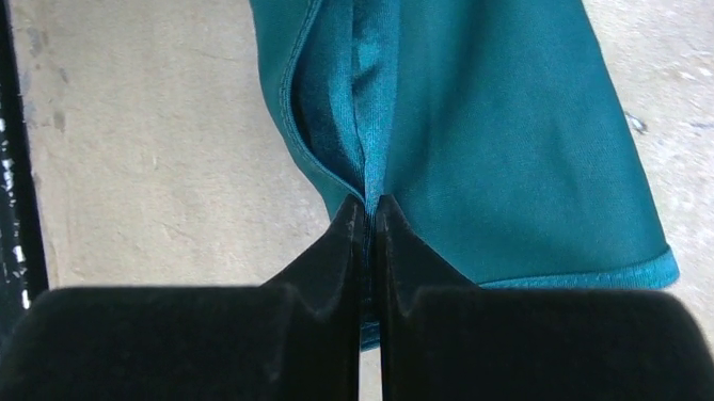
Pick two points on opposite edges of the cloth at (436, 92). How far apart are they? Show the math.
Real size ≈ 10.5 cm
Edges: (288, 145), (595, 37)
Size in pixels = √((595 − 288)² + (145 − 37)²) = 325 px
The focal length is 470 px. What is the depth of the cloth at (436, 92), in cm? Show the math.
Depth = focal length × real size ÷ size in pixels = 470 × 10.5 ÷ 325 = 15.2 cm
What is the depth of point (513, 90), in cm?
15.0
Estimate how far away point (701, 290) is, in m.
0.146
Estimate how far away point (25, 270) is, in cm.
20.3
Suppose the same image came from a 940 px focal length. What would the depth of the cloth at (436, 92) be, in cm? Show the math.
Depth = focal length × real size ÷ size in pixels = 940 × 10.5 ÷ 325 = 30.4 cm
